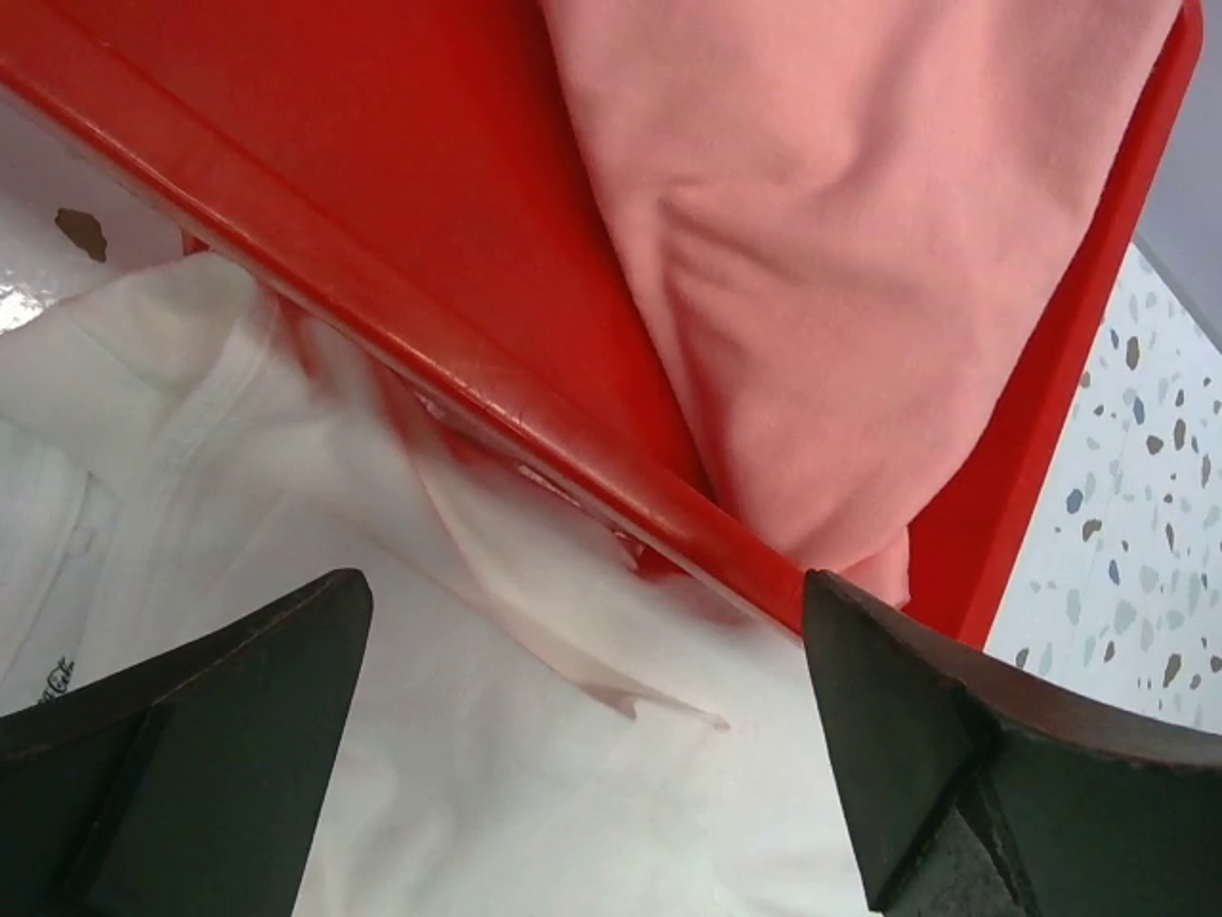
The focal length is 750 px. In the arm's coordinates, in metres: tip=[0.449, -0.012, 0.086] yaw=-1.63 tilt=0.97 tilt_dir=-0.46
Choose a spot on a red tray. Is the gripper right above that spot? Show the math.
Red tray: pixel (375, 151)
Spot straight below the gripper: (464, 555)
Error right in the picture ≈ -0.027 m
Error up in the picture ≈ 0.108 m
Picture right, in the arm's axes = (cos(yaw), sin(yaw)) = (cos(-1.63), sin(-1.63)) = (-0.059, -0.998)
Picture up, in the arm's axes = (-sin(yaw), cos(yaw)) = (0.998, -0.059)
Move = error right · picture right + error up · picture up = -0.027 · (-0.059, -0.998) + 0.108 · (0.998, -0.059) = (0.109, 0.021) m
New position = tip + move = (0.449, -0.012) + (0.109, 0.021) = (0.558, 0.009) m
Length of the move = √(0.109² + 0.021²) = 0.111 m
Lined up (within 0.02 m)? 0.111 ≥ 0.02, so no
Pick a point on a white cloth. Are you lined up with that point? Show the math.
White cloth: pixel (655, 782)
Spot straight below the gripper: (464, 555)
Error right in the picture ≈ 0.068 m
Error up in the picture ≈ -0.080 m
Picture right, in the arm's axes = (cos(yaw), sin(yaw)) = (cos(-1.63), sin(-1.63)) = (-0.059, -0.998)
Picture up, in the arm's axes = (-sin(yaw), cos(yaw)) = (0.998, -0.059)
Move = error right · picture right + error up · picture up = 0.068 · (-0.059, -0.998) + (-0.080) · (0.998, -0.059) = (-0.084, -0.063) m
New position = tip + move = (0.449, -0.012) + (-0.084, -0.063) = (0.365, -0.075) m
Length of the move = √((-0.084)² + (-0.063)²) = 0.105 m
Lined up (within 0.02 m)? 0.105 ≥ 0.02, so no
